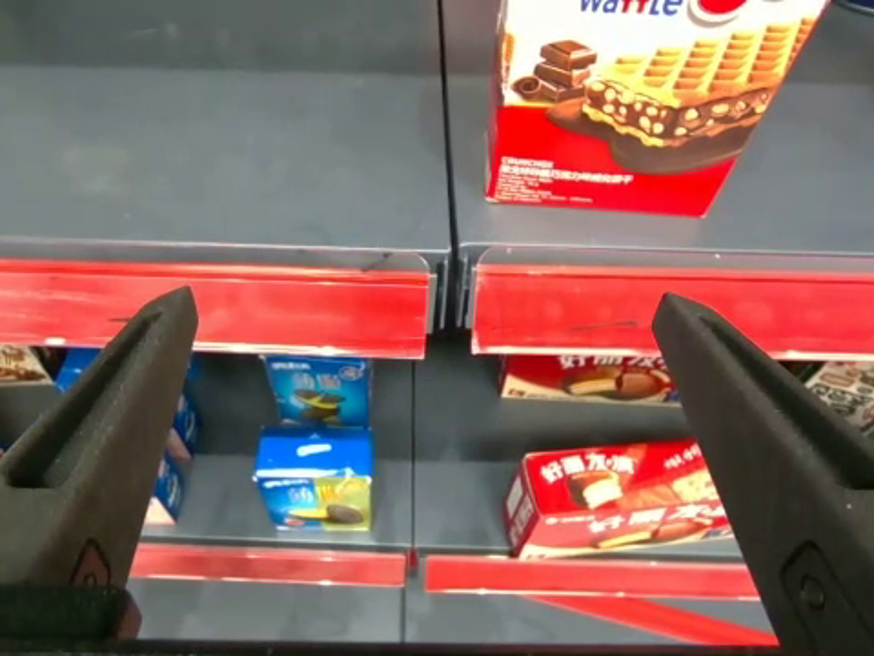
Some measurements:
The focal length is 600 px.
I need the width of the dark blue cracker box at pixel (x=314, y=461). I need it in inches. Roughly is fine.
4 in
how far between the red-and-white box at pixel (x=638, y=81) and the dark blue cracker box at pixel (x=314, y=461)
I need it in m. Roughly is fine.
0.37 m
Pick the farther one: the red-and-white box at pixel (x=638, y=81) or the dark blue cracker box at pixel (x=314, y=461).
the dark blue cracker box
